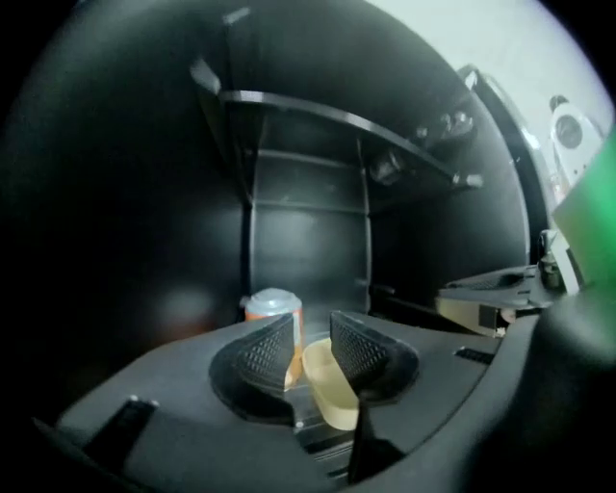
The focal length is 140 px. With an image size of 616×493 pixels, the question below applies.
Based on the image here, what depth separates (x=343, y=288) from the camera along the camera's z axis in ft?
1.089

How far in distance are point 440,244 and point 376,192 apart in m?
0.198

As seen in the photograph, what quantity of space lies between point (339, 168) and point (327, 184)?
6.1 centimetres

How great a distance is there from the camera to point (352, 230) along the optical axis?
0.349 m

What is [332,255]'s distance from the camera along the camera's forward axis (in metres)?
0.329

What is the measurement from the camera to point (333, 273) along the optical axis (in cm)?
32.7

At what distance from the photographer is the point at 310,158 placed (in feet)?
1.068

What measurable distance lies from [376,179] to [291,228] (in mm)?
212

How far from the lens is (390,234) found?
307 mm

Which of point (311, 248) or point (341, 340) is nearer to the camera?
point (341, 340)

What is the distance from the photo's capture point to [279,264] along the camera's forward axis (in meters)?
0.295

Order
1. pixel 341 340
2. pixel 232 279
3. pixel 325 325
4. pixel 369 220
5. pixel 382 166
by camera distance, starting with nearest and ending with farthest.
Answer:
1. pixel 341 340
2. pixel 232 279
3. pixel 382 166
4. pixel 325 325
5. pixel 369 220

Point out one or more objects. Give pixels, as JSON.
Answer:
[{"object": "pale cream plastic container", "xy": [334, 395]}, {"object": "dark shelf", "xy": [328, 111]}]

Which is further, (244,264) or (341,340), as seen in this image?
(244,264)

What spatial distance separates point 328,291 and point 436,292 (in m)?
0.219

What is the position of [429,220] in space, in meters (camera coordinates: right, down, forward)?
(0.223, -0.043, 0.223)

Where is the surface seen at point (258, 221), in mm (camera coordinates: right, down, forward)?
(-104, -45, 287)

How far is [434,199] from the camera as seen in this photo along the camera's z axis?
0.210m
